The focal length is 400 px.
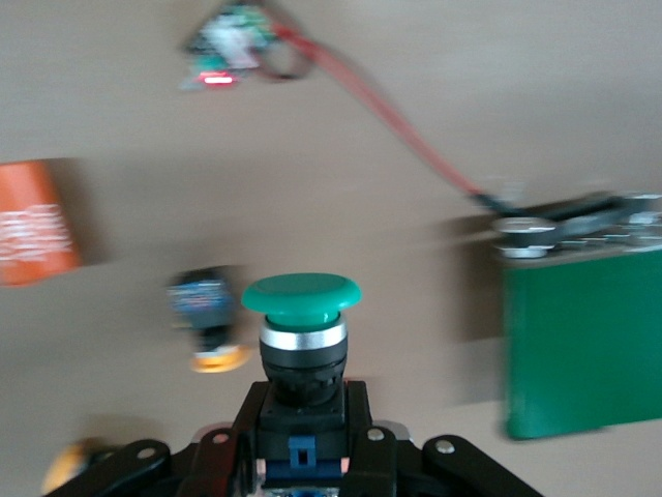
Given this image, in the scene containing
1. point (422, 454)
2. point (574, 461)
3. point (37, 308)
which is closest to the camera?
point (422, 454)

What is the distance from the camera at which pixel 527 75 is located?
0.284m

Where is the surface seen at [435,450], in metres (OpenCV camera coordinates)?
(0.027, 0.053, 0.107)

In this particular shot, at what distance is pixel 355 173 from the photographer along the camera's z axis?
301 millimetres

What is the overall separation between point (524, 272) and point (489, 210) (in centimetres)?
7.0

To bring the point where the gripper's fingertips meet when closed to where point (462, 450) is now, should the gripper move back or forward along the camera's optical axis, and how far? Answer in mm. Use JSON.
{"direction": "back", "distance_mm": 58}

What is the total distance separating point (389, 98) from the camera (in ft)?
0.932

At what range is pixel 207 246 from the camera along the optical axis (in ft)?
1.033

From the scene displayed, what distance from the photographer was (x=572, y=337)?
283 mm

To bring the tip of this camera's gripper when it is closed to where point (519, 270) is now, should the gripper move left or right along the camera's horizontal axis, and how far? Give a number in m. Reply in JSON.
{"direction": "right", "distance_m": 0.133}

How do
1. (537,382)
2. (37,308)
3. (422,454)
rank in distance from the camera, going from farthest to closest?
(37,308), (537,382), (422,454)

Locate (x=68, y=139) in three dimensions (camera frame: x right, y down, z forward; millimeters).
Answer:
(-187, -80, 280)

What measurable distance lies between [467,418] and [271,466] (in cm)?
31.8

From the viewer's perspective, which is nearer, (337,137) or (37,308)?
(337,137)

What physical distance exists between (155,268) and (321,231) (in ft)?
0.444

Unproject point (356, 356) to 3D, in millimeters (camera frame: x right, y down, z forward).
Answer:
(20, 93, 359)

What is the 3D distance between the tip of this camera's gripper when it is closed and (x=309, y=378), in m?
0.045

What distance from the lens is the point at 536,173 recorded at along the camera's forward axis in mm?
309

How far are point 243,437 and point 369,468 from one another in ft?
0.146

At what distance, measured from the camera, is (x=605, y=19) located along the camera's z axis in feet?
0.900

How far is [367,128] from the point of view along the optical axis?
0.290 metres

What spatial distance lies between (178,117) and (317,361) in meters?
0.227

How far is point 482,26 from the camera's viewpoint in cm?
27.1

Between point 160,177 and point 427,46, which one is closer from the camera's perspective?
point 427,46

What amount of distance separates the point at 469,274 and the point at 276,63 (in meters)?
0.221

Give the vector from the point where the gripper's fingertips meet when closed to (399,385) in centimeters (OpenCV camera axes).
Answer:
(7.1, 6.1, 20.8)
